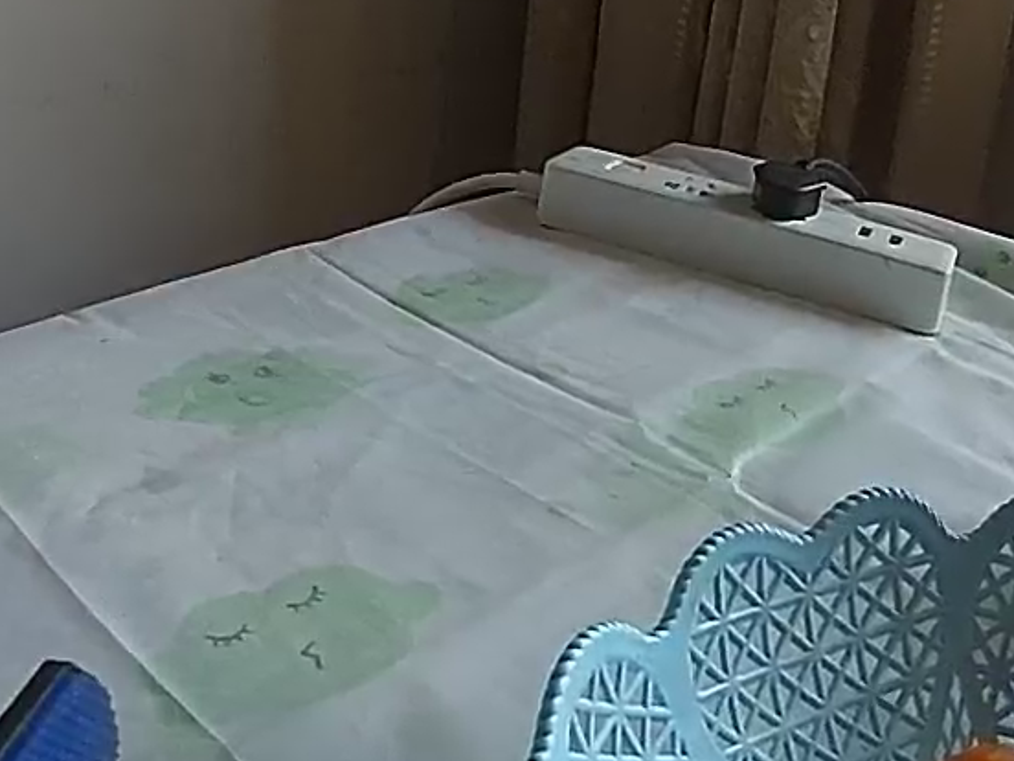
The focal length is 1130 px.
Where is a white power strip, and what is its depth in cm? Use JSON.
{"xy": [849, 260], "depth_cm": 46.3}
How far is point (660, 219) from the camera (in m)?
0.491
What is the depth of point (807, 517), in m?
0.319
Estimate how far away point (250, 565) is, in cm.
26.7
